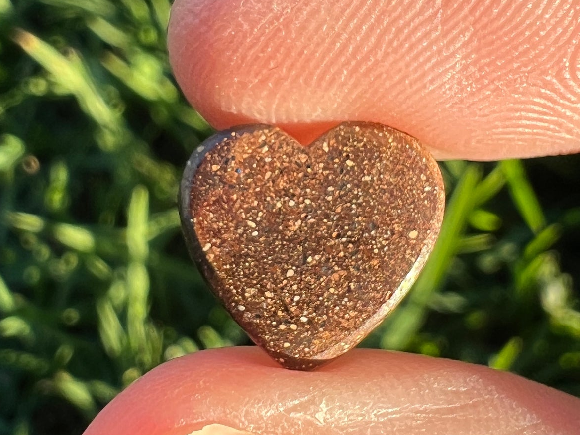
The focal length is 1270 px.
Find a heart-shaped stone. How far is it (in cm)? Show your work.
Position in the image: (311, 231)
Edge pixels: (188, 246), (442, 213)
Size in pixels = √((442 − 188)² + (246 − 213)²) = 256 px
True size ≈ 1.2 cm
Depth = focal length × true size ÷ size in pixels = 1270 × 1.2 ÷ 256 = 6.0 cm
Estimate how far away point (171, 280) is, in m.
0.071
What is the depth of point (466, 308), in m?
0.069
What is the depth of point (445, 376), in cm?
5.9
